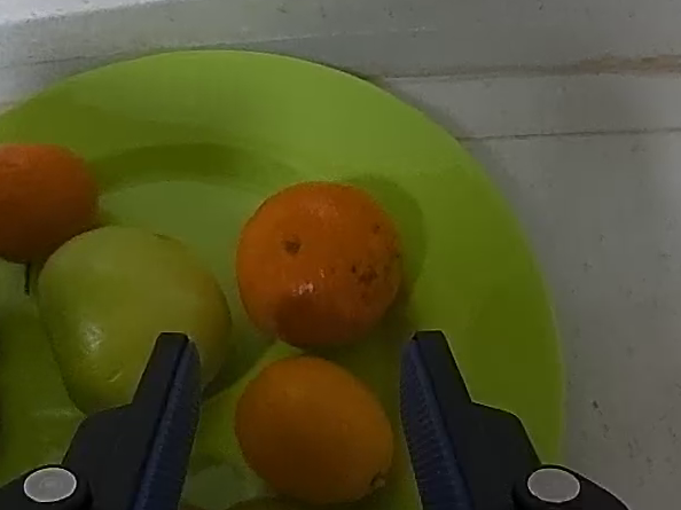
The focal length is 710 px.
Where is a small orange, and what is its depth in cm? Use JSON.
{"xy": [318, 255], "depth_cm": 16.3}
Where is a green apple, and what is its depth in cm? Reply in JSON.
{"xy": [114, 285], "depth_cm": 15.6}
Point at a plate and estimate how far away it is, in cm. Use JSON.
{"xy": [184, 141], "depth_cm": 23.0}
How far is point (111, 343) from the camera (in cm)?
15.3
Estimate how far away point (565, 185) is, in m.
0.21
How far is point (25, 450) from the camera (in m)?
0.18
